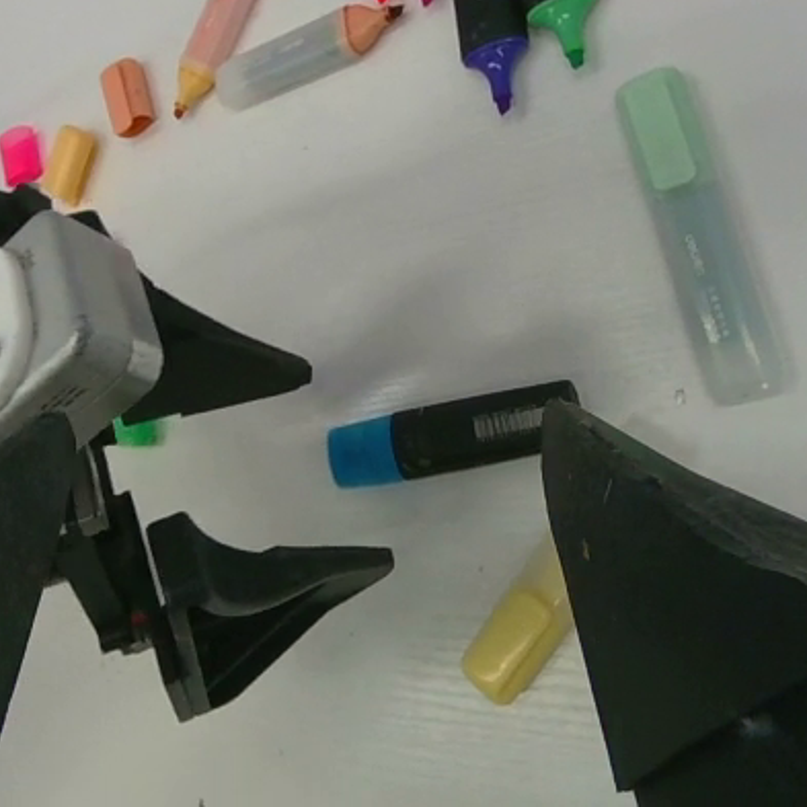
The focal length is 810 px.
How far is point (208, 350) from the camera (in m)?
0.298
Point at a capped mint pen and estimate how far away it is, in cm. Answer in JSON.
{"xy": [703, 233], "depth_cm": 26.9}
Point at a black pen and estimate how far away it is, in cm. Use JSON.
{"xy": [483, 430], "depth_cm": 30.5}
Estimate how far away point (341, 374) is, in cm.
35.8
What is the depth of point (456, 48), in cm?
34.1
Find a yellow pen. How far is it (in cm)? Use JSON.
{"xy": [514, 637], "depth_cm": 29.0}
